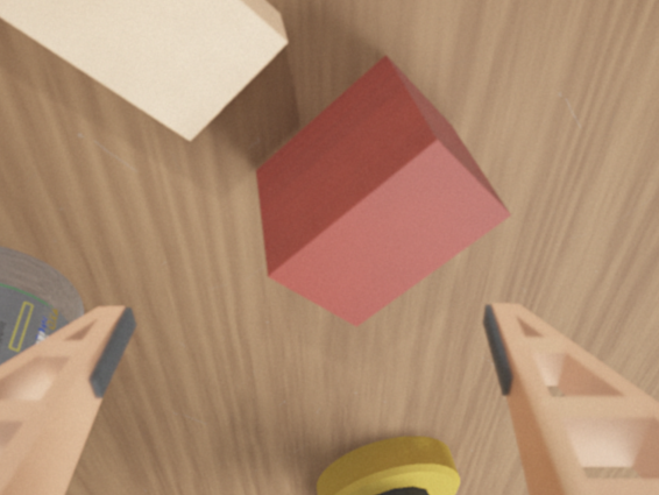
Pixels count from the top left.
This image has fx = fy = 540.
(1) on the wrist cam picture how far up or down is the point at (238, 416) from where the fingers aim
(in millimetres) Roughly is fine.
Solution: down 168
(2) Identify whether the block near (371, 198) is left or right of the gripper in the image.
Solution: right
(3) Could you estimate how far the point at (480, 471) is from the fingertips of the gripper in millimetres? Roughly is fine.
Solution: 346
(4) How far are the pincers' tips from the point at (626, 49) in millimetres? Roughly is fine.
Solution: 150
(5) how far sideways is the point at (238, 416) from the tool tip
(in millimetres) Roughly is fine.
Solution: left 51
